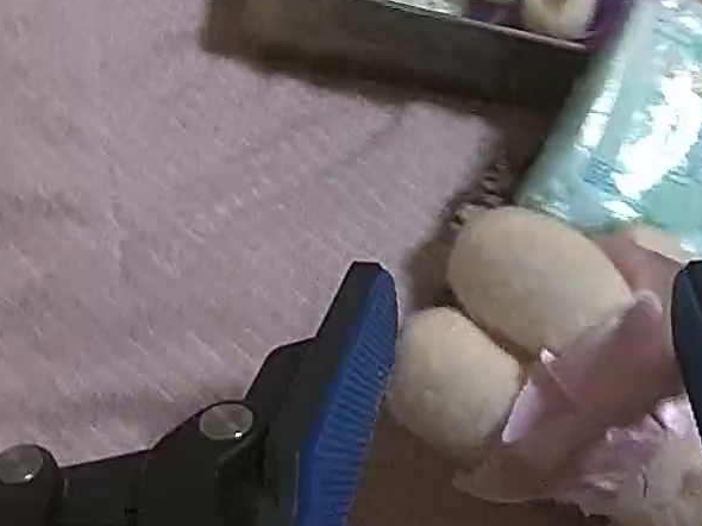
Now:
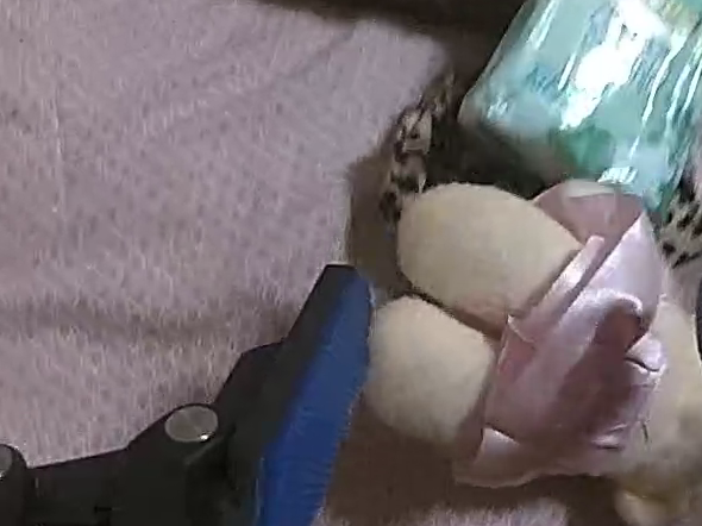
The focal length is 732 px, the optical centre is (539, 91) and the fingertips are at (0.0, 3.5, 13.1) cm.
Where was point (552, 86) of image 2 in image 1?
[607, 177]
